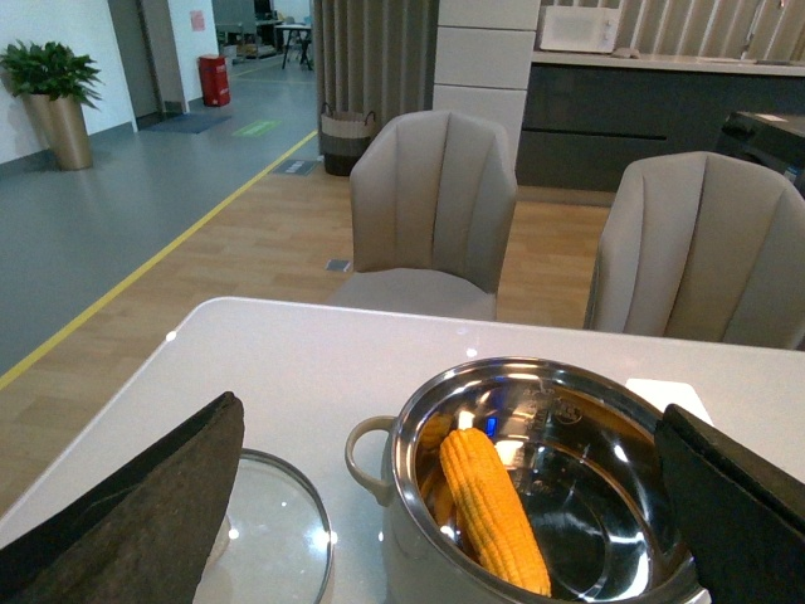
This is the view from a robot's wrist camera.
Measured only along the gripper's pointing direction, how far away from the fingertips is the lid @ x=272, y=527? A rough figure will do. 9 inches or so.
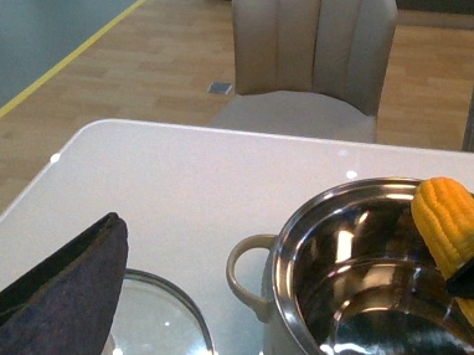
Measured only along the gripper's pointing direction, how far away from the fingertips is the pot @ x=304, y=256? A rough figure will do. 9 inches or so.
